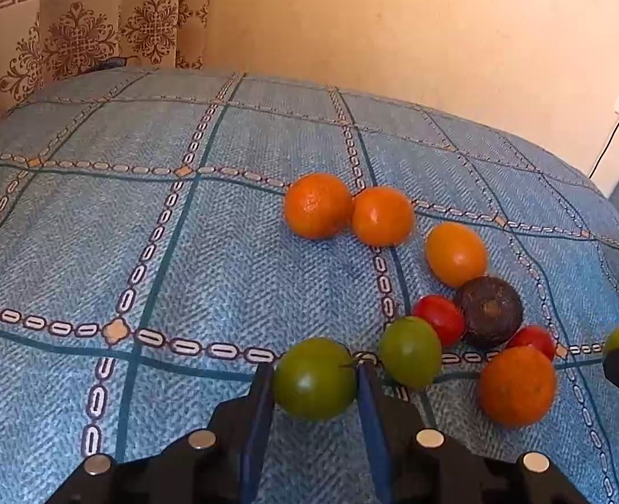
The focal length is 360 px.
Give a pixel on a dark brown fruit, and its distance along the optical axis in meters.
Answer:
[490, 312], 0.164 meters

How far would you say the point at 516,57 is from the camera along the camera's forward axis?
2.854 ft

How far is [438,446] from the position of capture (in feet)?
0.218

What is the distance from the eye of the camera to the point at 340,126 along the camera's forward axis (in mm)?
330

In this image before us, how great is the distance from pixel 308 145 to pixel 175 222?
14.2cm

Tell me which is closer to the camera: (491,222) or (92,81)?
(491,222)

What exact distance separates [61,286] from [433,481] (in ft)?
0.563

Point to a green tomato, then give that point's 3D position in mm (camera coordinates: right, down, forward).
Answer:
[315,386], at (2, 41, 104)

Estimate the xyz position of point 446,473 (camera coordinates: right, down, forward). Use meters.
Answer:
(0.028, 0.044, 0.058)

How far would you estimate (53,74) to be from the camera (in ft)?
1.266

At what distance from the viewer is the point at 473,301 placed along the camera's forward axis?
0.168 meters

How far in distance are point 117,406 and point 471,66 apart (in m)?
1.180

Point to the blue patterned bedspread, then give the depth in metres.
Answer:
(88, 246), 0.163 metres

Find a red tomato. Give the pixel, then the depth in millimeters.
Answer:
[440,318], 155 millimeters

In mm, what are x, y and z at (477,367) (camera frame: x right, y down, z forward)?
(86, 58, 159)

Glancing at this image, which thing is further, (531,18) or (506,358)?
(531,18)

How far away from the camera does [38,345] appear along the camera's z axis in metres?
0.118

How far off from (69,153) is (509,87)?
3.934ft

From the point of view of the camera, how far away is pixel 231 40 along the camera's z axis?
89.0 cm

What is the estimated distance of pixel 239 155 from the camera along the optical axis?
0.809 ft

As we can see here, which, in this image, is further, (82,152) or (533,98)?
(533,98)
